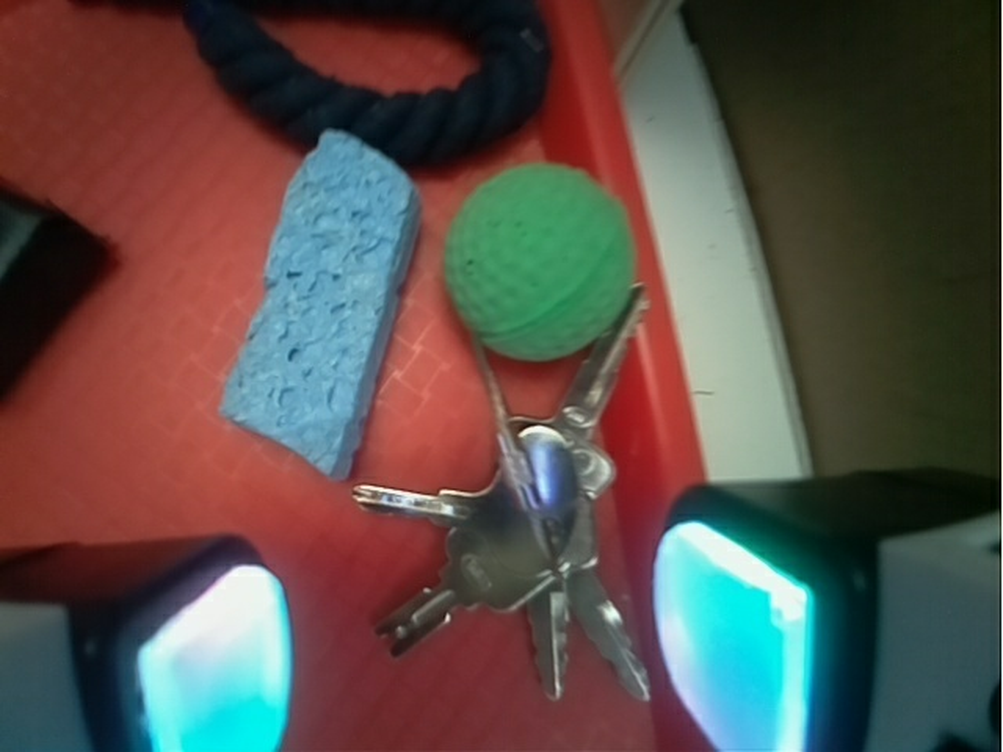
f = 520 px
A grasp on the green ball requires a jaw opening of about 0.038 m.
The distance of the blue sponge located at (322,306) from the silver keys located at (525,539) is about 0.068 m.
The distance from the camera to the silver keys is 0.118 m.
